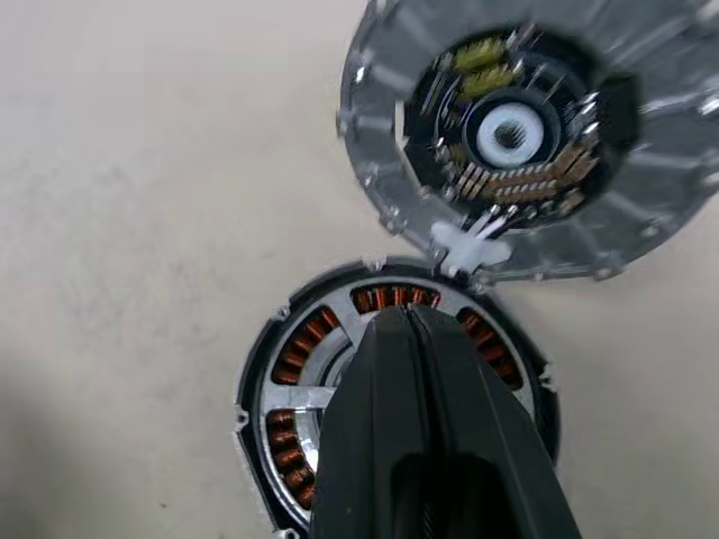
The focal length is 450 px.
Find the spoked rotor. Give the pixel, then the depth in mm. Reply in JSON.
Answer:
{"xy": [301, 396], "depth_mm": 108}

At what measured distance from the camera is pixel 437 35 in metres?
0.105

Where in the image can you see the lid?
(506, 125)

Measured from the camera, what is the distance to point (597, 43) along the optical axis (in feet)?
0.315

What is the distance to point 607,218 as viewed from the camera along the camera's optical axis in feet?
0.350

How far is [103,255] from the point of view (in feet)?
0.621

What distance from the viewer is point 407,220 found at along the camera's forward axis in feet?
0.400

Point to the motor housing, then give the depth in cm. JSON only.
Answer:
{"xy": [261, 432], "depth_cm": 10.4}

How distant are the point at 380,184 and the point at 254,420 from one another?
7.0cm

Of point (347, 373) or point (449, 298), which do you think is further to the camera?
point (449, 298)

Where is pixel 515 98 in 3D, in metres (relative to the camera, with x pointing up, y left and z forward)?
(0.044, -0.040, 0.111)

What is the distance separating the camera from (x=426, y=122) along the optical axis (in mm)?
119

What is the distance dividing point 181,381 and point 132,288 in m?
0.049

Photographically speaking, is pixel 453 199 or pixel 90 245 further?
pixel 90 245

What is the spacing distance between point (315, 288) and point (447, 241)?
0.121ft

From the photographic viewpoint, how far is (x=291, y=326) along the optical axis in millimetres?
110

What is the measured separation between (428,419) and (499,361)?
0.052m

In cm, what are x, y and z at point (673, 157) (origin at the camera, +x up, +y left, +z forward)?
(2.5, -6.9, 9.6)

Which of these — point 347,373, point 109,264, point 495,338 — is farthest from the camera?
point 109,264

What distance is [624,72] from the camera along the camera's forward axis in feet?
0.316
